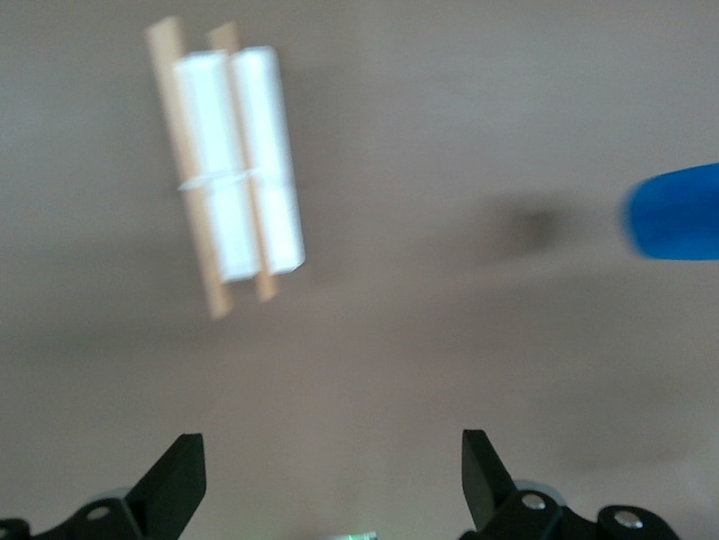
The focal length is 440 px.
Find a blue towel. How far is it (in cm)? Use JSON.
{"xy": [674, 214], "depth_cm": 38.0}
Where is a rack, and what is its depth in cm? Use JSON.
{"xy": [230, 208], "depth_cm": 43.4}
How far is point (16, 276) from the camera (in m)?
0.480
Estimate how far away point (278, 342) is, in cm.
54.2
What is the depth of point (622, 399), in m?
0.638
